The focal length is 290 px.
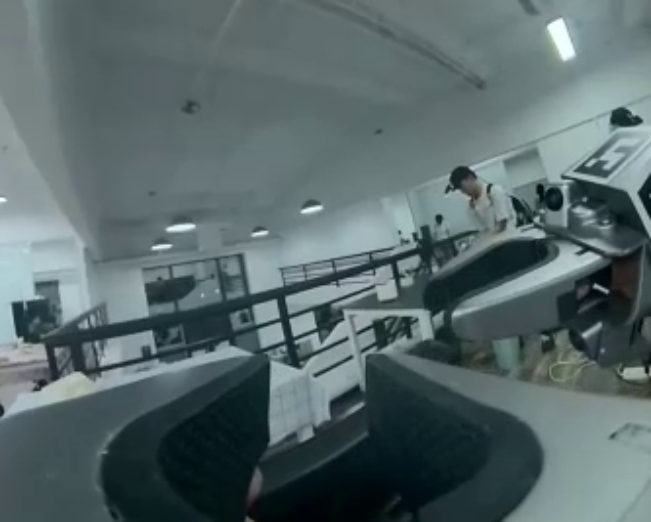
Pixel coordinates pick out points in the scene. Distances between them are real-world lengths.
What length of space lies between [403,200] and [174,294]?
568.0 cm

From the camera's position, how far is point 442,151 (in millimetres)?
4934

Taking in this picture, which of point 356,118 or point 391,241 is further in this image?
point 391,241

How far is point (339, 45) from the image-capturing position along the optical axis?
279.4cm

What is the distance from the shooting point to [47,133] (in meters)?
1.197

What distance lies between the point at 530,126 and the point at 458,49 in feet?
6.446

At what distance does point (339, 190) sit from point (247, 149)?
233.6 cm

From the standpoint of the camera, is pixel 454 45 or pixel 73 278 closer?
pixel 454 45

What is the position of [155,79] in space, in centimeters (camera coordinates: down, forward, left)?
(-191.8, 249.5, 185.4)

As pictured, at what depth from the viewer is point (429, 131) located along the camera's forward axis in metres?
4.947

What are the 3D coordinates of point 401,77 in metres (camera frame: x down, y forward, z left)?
(-2.651, 3.742, -1.175)

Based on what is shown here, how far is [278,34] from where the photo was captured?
2.401m

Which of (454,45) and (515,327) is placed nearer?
(515,327)

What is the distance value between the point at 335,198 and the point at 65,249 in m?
5.728

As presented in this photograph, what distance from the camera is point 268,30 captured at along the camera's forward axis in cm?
231.0

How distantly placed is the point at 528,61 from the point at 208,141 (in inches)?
211.51

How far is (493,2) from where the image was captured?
228.1 centimetres

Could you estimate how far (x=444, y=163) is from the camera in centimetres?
499.3

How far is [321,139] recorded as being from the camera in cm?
494.3

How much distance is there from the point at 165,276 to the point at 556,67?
8.982 m

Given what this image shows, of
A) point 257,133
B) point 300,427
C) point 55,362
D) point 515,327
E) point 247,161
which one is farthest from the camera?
point 247,161

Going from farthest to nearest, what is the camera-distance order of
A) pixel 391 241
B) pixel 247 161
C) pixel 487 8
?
pixel 391 241 → pixel 247 161 → pixel 487 8

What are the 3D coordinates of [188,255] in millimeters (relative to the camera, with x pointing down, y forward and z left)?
(-64, 6844, 3342)
